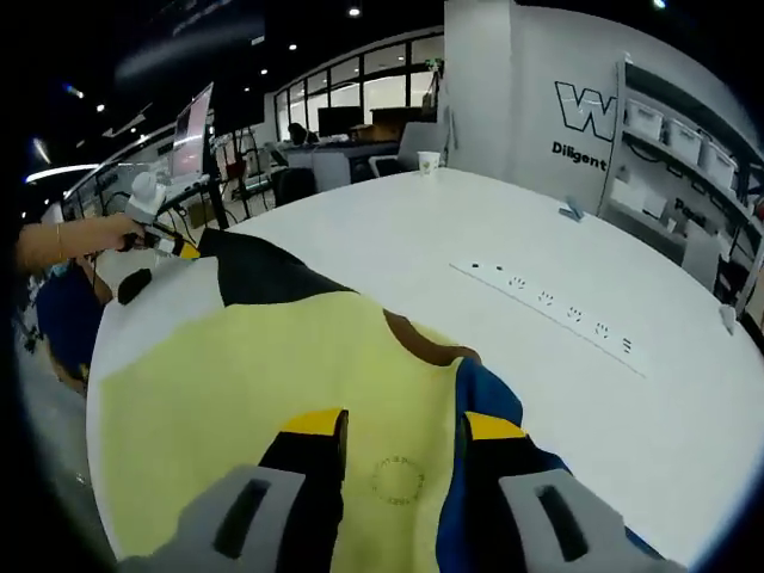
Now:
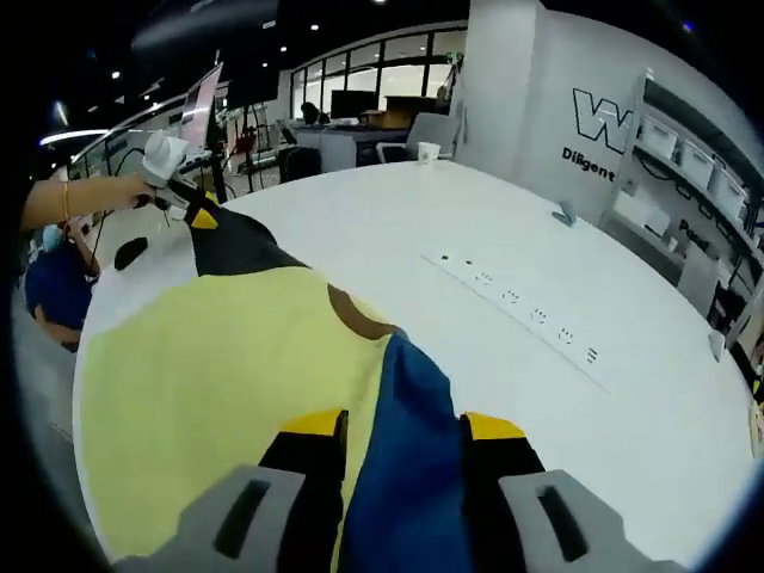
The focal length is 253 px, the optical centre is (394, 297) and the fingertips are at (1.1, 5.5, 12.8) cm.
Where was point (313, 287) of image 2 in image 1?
[366, 313]
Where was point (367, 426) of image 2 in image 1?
[449, 457]
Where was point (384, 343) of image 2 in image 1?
[455, 367]
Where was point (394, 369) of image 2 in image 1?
[466, 395]
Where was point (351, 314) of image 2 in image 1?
[414, 340]
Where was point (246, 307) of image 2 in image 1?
[286, 336]
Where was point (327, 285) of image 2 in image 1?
[383, 311]
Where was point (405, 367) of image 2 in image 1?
[476, 392]
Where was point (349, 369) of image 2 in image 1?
[418, 396]
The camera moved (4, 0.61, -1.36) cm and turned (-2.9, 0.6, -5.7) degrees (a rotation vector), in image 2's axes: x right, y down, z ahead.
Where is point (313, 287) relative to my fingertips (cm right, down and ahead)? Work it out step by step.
In image 1: (366, 313)
Lens distortion: too large to triangulate
Estimated depth ≈ 26.2 cm
Right of the camera ≈ -8.8 cm
Down from the camera ≈ -1.1 cm
From the fingertips = (right, down, depth) − fingertips = (-8.8, -1.1, 26.2) − (1.1, 5.5, 12.8) = (-9.9, -6.6, 13.4) cm
Is that point where the fingertips would close? no
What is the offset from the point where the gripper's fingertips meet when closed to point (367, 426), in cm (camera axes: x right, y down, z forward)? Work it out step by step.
In image 1: (449, 457)
Lens distortion: too large to triangulate
Estimated depth ≈ 15.5 cm
Right of the camera ≈ -1.9 cm
Down from the camera ≈ 8.8 cm
From the fingertips = (right, down, depth) − fingertips = (-1.9, 8.8, 15.5) − (1.1, 5.5, 12.8) = (-3.0, 3.3, 2.7) cm
Is that point where the fingertips would close? no
